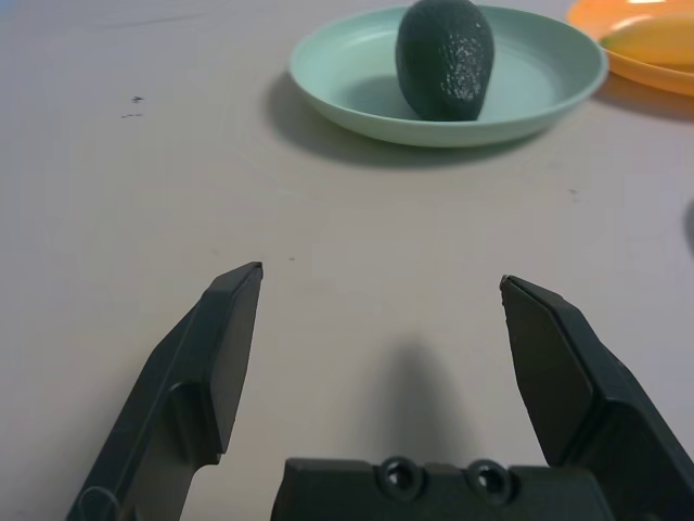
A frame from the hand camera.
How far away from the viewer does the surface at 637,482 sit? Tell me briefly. Roughly 0.073 metres from the viewpoint.
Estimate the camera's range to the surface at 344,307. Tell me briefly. Maybe 0.173 metres.
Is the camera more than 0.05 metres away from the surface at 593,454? Yep
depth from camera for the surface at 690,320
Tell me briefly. Somewhere near 0.156 metres.
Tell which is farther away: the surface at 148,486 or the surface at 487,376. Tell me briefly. It's the surface at 487,376.
